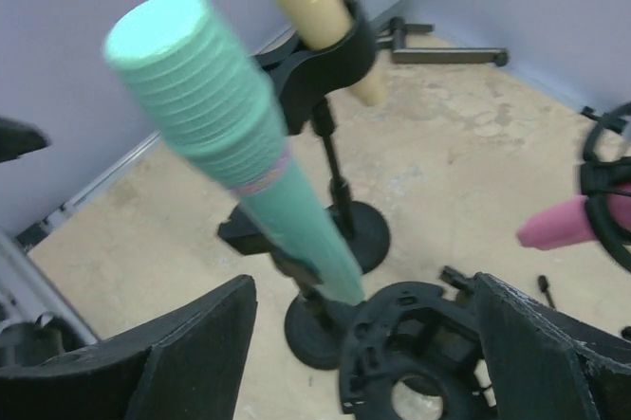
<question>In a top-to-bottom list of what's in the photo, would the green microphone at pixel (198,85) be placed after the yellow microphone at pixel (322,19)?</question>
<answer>yes</answer>
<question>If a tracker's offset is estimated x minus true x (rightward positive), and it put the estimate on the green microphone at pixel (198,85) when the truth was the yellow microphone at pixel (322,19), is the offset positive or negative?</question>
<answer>negative</answer>
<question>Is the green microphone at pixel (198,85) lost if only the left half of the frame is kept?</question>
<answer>no</answer>
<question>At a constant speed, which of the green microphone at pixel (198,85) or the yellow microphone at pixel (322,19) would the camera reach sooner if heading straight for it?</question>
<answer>the green microphone</answer>
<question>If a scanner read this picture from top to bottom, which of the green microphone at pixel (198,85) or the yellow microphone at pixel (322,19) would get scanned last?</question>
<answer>the green microphone</answer>
